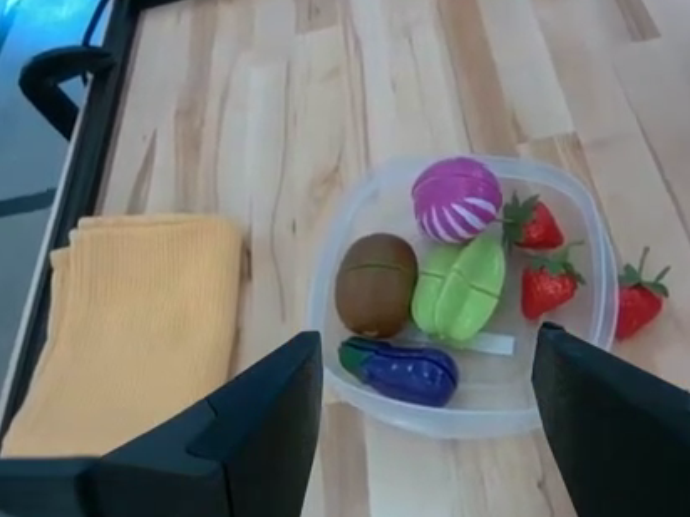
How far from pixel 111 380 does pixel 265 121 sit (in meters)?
0.25

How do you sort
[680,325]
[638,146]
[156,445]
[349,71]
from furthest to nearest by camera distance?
1. [349,71]
2. [638,146]
3. [680,325]
4. [156,445]

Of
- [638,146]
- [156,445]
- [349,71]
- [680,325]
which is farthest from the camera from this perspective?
[349,71]

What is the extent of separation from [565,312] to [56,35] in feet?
8.38

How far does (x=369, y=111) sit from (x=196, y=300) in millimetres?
211

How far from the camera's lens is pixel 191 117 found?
510 mm

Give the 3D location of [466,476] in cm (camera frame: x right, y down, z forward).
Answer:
(6.9, 12.3, 30.2)

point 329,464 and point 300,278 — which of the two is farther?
point 300,278

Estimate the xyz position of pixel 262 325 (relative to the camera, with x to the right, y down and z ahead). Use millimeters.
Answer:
(-57, 47, 384)

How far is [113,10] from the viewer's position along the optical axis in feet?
1.97

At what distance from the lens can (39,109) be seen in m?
0.57

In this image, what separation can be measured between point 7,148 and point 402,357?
212.0 cm

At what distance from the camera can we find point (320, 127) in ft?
1.52

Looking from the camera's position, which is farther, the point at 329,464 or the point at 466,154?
the point at 466,154

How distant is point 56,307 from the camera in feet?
1.30

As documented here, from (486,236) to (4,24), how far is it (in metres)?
2.84

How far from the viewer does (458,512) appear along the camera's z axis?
0.29 metres

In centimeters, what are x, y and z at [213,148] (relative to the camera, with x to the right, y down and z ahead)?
(-11.5, -9.7, 48.3)

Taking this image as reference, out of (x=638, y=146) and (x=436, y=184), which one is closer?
(x=436, y=184)

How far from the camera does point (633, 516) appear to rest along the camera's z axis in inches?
2.72

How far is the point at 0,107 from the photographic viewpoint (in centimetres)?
212.2

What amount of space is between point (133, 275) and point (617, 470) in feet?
1.22

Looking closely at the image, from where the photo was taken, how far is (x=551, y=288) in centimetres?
30.9
